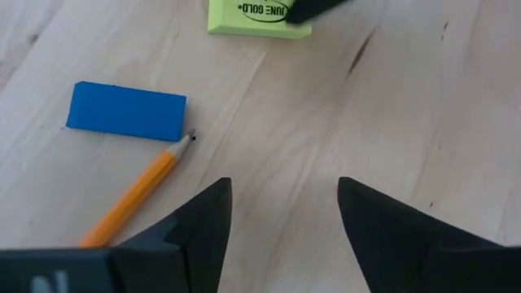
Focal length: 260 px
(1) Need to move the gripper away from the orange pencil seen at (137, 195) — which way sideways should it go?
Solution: right
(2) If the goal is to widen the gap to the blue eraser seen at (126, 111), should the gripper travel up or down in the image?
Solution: down
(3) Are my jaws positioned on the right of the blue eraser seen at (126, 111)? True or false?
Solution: true
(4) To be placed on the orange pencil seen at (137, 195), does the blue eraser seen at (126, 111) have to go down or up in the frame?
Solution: down
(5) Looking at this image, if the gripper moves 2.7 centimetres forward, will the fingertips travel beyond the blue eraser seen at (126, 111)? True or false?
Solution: true
